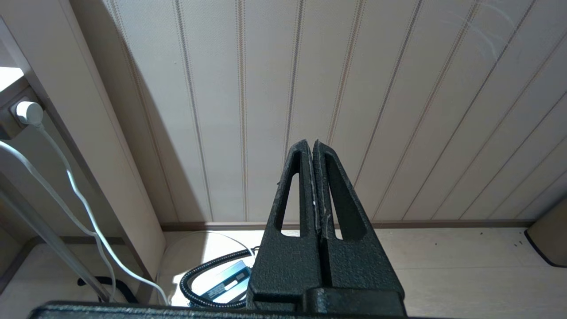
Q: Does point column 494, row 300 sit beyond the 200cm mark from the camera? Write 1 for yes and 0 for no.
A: 0
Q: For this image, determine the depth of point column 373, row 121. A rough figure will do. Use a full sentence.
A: From the look of it, point column 373, row 121 is 86cm from the camera.
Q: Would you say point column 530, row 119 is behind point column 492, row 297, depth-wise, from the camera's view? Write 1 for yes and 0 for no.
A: 0
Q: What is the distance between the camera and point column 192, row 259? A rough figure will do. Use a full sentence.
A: Measured from the camera, point column 192, row 259 is 112cm away.
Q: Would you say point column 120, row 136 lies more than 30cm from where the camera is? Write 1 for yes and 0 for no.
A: 1
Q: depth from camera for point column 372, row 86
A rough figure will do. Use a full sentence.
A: From the look of it, point column 372, row 86 is 77cm from the camera.
